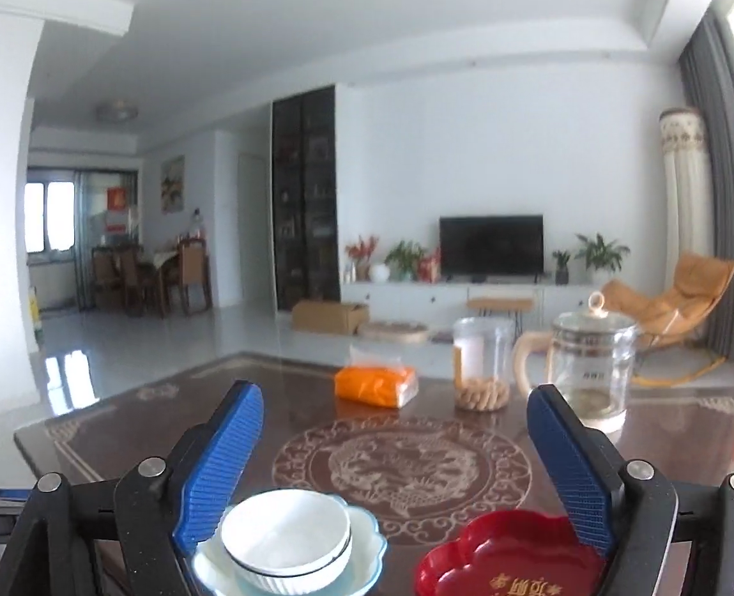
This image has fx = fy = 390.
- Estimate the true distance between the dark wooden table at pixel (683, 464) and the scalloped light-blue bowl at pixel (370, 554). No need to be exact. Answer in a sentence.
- It comes to 0.4 metres.
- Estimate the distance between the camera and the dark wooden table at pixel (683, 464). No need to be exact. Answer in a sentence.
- The depth is 0.4 metres.
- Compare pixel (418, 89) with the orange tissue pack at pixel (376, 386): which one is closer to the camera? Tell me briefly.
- Should be the orange tissue pack at pixel (376, 386).
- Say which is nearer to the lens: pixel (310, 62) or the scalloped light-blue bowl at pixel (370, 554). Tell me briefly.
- Should be the scalloped light-blue bowl at pixel (370, 554).
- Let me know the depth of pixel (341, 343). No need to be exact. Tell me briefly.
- 3.1 metres, roughly.
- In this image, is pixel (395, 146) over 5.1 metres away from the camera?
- nope
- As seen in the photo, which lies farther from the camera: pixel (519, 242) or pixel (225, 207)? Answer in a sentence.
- The more distant is pixel (225, 207).
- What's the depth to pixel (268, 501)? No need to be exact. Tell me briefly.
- 0.3 metres, roughly.
